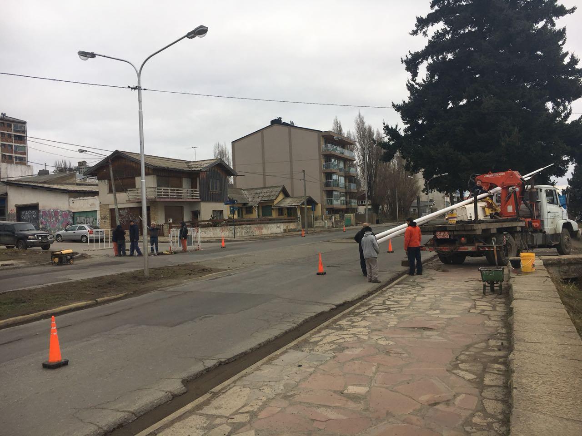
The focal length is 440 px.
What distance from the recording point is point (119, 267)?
17562mm

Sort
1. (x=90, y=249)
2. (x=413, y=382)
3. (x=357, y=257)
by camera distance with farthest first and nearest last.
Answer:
1. (x=90, y=249)
2. (x=357, y=257)
3. (x=413, y=382)

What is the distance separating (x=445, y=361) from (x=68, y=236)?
36.5 m

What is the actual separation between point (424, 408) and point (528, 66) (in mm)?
28564

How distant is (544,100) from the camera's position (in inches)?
1068

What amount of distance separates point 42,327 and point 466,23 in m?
30.5

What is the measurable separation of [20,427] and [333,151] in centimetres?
6191

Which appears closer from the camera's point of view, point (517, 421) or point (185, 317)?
point (517, 421)

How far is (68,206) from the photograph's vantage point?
47.1m

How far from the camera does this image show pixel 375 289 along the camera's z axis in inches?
443

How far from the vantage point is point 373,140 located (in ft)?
102

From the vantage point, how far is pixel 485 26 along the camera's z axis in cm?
2884

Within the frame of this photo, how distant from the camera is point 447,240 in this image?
14.1m

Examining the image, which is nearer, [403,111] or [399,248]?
[399,248]

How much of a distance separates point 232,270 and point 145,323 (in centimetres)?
791

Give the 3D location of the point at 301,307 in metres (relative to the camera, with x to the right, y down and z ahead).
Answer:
(0.22, 1.87, 9.09)

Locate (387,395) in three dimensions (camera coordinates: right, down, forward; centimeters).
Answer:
(97, 180, 439)

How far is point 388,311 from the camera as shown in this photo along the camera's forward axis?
27.6 feet

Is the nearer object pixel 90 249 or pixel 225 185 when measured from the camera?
pixel 90 249

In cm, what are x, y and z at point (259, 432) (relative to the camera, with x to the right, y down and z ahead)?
(-27, 184, 374)

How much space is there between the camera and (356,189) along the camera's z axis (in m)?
74.8

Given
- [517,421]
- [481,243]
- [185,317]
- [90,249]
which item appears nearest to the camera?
[517,421]

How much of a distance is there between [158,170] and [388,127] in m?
23.6
